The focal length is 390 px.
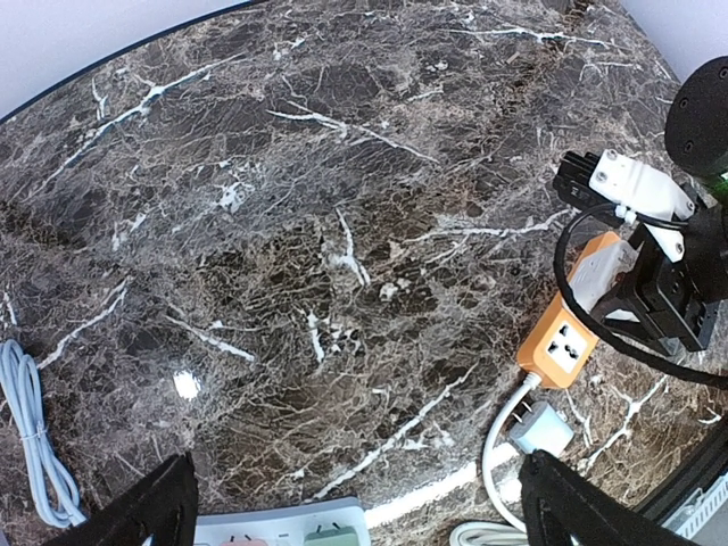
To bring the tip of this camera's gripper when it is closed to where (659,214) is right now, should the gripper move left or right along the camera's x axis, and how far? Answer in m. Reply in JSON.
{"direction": "right", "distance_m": 0.177}

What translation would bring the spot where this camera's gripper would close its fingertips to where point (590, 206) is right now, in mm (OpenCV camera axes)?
(145, -96, 119)

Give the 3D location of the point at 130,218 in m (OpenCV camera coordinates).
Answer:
(-0.207, -0.051, 0.319)

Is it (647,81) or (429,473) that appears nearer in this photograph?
(429,473)

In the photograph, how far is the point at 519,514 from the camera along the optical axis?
29.0 centimetres

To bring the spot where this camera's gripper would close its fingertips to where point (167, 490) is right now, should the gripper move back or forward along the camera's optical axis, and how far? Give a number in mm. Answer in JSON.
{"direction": "back", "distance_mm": 18}

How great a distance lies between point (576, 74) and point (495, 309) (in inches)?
13.24

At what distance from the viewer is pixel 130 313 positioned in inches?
11.90

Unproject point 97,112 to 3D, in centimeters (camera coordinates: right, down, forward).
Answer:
(-28.2, -17.8, 33.9)

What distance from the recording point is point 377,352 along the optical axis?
313 millimetres

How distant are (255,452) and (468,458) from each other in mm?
178

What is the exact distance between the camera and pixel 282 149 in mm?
343

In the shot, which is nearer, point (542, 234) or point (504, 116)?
point (542, 234)

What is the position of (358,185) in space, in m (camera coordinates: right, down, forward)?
(0.004, -0.078, 0.341)

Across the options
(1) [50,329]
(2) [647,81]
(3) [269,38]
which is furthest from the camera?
(2) [647,81]

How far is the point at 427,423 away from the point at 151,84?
17.04 inches

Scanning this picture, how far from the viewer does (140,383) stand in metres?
0.291

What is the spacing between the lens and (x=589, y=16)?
435mm

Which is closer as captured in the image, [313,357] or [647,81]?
[313,357]

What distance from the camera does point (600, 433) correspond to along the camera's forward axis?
12.22 inches

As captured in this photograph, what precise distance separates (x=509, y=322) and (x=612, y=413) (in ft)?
0.512

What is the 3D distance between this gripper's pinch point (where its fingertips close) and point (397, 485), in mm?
235

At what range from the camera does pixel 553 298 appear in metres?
0.327

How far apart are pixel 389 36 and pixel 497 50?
0.132 m

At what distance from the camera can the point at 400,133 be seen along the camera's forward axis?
0.355m

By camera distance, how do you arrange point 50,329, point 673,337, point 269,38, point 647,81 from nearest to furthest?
point 673,337
point 50,329
point 269,38
point 647,81

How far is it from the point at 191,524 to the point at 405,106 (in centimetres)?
37.6
